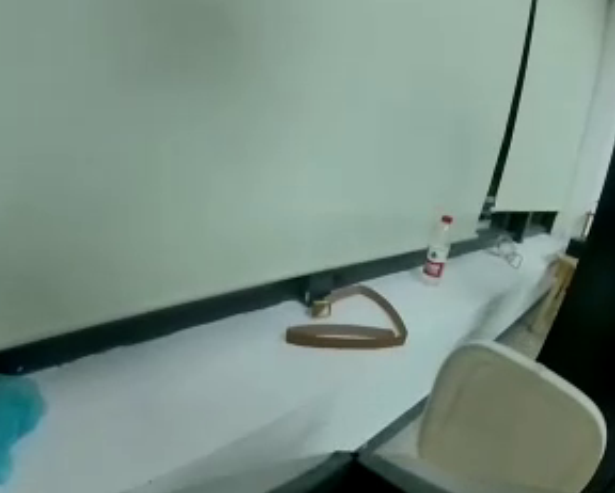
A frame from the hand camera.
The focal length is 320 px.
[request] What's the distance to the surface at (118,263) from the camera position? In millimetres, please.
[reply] 442 mm
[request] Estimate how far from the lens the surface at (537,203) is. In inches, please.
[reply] 62.8 in
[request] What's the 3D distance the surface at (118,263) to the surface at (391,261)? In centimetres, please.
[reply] 80.1 cm
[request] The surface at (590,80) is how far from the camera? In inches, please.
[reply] 67.8 in
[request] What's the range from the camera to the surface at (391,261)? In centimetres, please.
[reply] 102.5 cm
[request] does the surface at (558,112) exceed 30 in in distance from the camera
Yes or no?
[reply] yes
